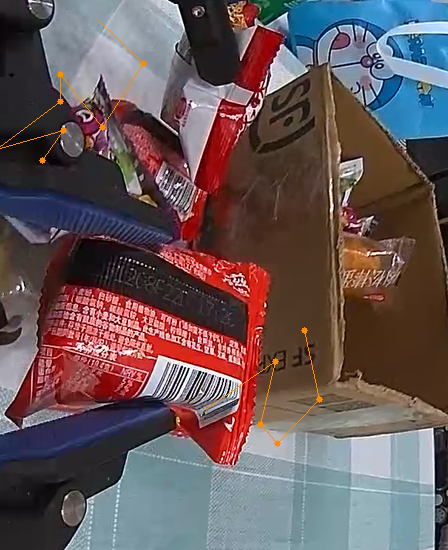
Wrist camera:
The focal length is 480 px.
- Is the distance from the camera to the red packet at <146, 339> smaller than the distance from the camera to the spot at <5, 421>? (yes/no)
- Yes.
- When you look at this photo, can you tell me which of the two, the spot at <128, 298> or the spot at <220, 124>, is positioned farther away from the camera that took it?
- The spot at <220, 124>.
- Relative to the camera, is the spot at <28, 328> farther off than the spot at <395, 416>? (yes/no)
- No.
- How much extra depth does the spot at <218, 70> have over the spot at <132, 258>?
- 8.3 cm.
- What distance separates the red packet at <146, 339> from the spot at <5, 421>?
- 11.8 cm.
